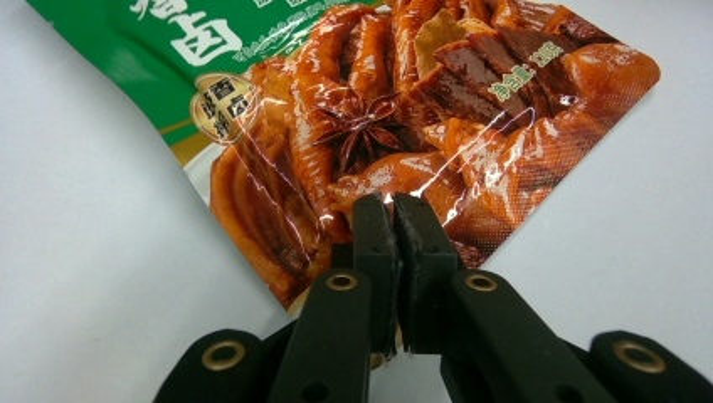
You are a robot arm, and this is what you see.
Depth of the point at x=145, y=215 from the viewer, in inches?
About 4.7 inches.
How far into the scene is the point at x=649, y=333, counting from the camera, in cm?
I'd say 10.6 centimetres.
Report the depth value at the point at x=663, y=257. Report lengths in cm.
Somewhere near 11.5 centimetres.
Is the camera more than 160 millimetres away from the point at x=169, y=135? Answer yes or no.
No
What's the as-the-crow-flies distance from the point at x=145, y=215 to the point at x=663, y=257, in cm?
Approximately 16.8 centimetres.
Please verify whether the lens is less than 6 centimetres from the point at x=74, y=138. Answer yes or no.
No
